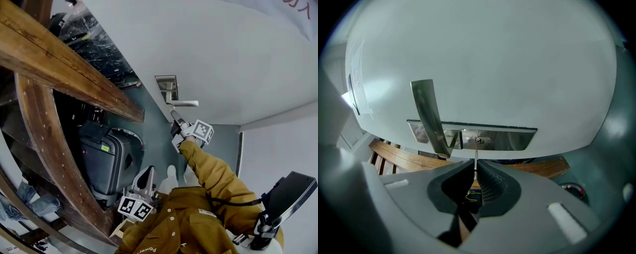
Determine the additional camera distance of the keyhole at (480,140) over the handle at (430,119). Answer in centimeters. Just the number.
9.3
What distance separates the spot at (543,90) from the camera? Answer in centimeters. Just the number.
10.9
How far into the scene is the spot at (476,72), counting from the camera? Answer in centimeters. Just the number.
10.2
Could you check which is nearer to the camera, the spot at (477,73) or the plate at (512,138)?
spot at (477,73)
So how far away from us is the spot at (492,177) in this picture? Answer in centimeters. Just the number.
7.2
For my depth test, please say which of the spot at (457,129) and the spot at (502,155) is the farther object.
spot at (502,155)
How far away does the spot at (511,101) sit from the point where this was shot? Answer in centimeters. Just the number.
12.6
